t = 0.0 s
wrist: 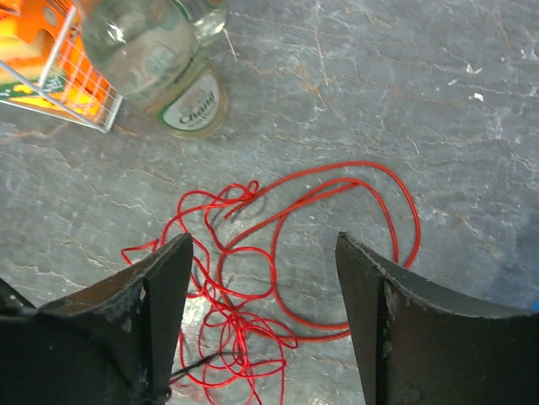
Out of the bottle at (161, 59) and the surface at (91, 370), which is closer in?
surface at (91, 370)
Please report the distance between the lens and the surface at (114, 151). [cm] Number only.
31.2
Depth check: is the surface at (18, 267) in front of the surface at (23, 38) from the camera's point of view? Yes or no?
no
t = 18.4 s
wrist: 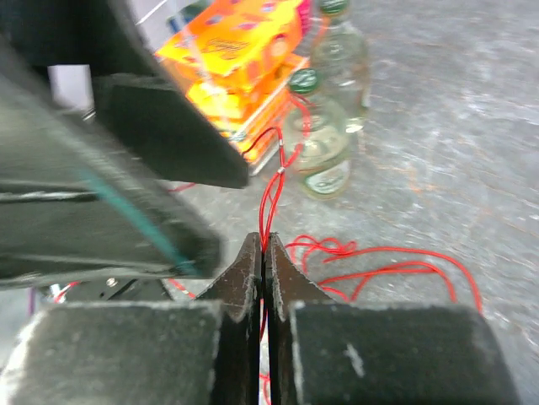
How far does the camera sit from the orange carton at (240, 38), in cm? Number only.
33.4
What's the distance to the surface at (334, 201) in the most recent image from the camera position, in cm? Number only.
39.0
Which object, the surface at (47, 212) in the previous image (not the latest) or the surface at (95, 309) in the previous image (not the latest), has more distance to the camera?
surface at (47, 212) in the previous image (not the latest)
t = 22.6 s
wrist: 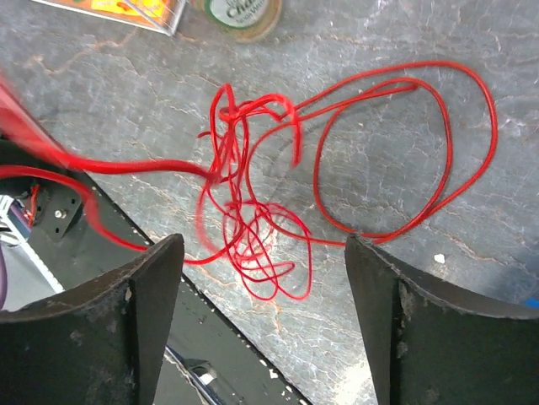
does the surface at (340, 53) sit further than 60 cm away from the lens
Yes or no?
no
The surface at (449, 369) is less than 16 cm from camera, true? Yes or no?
yes
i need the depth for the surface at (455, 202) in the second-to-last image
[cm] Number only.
35.5
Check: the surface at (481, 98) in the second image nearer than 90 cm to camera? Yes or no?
yes
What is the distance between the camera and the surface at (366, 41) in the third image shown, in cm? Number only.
25.3
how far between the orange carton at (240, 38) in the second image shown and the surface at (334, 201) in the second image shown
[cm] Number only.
20.5
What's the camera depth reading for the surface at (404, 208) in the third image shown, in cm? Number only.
23.7
